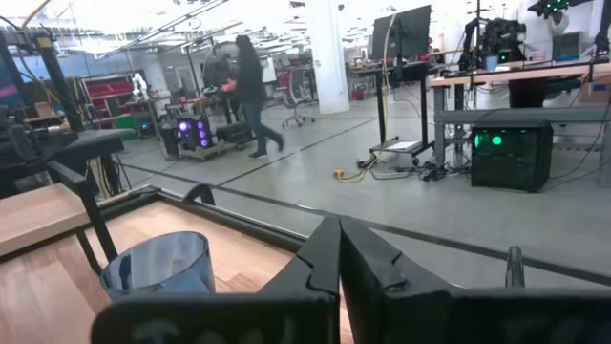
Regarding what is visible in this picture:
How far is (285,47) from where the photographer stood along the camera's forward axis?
5.572 metres

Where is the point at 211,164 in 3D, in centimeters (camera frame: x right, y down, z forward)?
(-132.5, -11.7, 433.8)

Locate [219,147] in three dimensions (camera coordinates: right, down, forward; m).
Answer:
(-1.319, -0.388, 4.700)

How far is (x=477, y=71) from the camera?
2521 mm

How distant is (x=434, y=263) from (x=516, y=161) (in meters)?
1.151

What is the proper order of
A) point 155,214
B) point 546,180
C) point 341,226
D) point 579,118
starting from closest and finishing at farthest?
point 341,226 < point 155,214 < point 579,118 < point 546,180

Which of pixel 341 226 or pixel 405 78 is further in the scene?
pixel 405 78

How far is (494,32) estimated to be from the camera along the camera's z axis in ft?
8.664

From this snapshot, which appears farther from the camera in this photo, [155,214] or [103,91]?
[103,91]

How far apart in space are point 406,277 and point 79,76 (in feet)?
17.781

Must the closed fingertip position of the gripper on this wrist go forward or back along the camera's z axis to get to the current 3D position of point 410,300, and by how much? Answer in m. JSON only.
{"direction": "back", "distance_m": 0.057}

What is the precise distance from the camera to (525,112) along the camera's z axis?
86.73 inches

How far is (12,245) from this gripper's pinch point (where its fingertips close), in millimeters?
321

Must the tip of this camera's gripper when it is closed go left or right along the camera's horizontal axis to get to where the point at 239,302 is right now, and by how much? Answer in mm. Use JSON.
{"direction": "left", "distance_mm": 18}

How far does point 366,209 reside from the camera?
7.728 feet

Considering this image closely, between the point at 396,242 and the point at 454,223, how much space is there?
0.426 meters

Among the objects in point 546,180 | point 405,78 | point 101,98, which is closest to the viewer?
point 546,180

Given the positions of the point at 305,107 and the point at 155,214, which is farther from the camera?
the point at 305,107

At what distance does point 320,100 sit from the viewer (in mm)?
6028

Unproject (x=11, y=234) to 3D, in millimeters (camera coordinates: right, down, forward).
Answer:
(-267, 56, 278)

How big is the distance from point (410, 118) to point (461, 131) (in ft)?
6.143

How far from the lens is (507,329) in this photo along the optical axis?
0.035 m

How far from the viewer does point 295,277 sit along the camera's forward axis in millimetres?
63

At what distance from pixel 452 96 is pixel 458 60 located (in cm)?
35.8

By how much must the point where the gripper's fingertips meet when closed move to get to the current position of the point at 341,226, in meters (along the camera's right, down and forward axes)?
(0.000, -0.002, -0.016)

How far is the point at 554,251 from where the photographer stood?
156.8cm

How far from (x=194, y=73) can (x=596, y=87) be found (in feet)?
15.636
